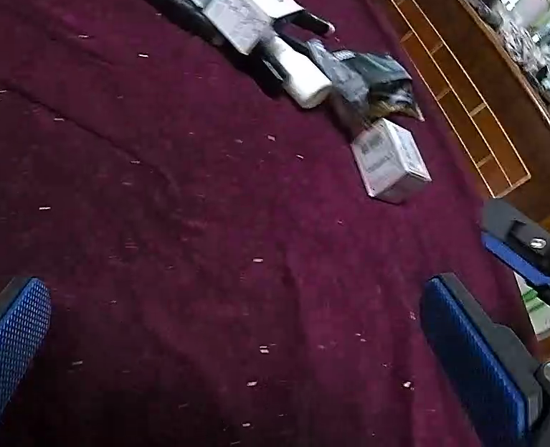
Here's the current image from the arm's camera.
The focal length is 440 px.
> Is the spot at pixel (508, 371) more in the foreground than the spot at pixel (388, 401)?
Yes
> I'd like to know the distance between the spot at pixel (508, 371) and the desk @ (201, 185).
6.3 inches
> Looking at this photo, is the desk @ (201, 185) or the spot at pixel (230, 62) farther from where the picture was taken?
The spot at pixel (230, 62)
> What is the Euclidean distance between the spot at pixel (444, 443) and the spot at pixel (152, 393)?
7.7 inches
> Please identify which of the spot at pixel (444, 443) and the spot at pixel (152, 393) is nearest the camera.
The spot at pixel (152, 393)
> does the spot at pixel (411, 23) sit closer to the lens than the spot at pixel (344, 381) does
No
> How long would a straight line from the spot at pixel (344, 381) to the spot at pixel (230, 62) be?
8.0 inches
